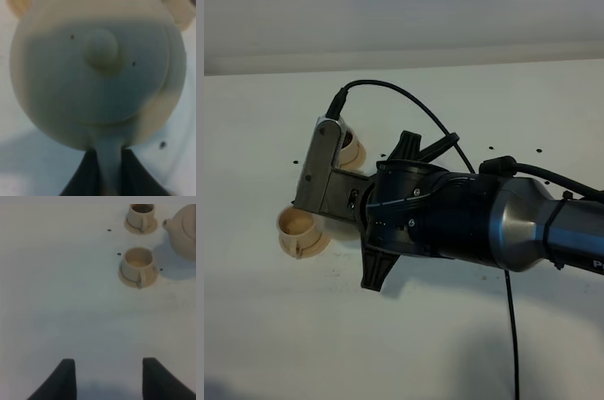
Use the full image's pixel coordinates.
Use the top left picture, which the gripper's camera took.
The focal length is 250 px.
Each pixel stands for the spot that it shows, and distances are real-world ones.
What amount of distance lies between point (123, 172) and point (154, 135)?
0.197 m

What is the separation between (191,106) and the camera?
316 millimetres

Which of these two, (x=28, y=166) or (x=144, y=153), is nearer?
(x=28, y=166)

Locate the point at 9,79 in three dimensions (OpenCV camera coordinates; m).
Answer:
(-0.075, -0.016, 0.214)

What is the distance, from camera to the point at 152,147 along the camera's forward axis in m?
0.287

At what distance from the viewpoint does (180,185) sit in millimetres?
308

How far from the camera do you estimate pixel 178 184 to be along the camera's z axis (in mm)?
306

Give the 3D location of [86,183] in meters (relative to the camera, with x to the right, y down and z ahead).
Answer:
(-0.004, 0.030, 0.087)

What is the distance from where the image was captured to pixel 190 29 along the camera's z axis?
315 millimetres

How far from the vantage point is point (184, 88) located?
31.0 centimetres

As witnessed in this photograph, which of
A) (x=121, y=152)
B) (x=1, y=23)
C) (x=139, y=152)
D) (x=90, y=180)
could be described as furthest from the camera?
(x=139, y=152)

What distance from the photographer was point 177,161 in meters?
0.305

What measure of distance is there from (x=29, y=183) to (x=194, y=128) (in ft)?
0.686

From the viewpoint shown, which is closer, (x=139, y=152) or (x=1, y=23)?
(x=1, y=23)

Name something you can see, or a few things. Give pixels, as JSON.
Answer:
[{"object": "brown teapot", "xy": [96, 81]}]

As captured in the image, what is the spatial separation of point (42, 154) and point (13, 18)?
123 mm

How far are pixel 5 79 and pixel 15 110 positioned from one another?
2.8 cm

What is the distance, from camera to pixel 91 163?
10.0 cm
